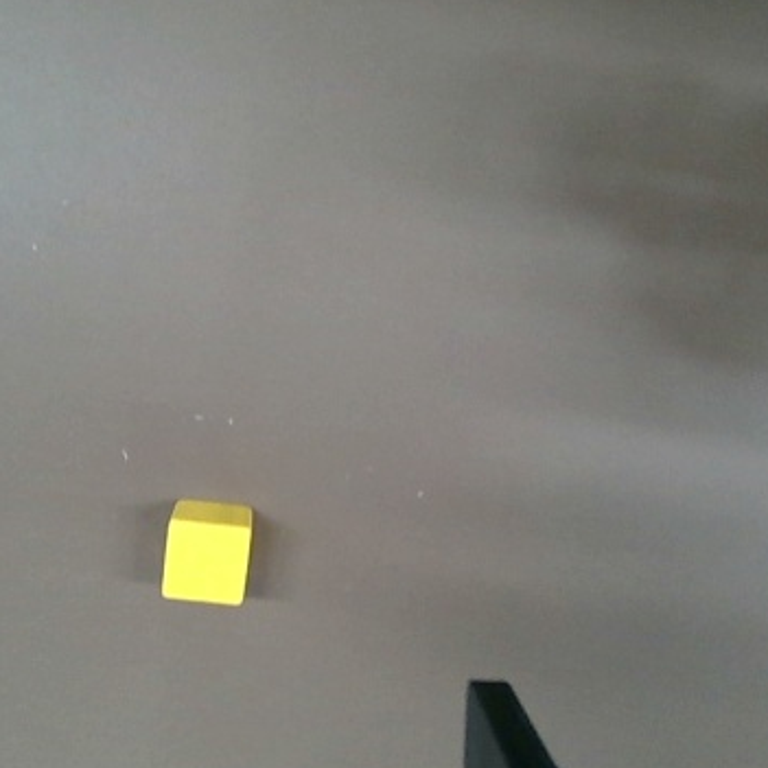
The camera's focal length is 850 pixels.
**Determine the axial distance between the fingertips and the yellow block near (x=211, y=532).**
33cm.

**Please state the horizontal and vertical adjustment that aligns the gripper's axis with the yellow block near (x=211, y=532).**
Left by 3cm / down by 6cm.

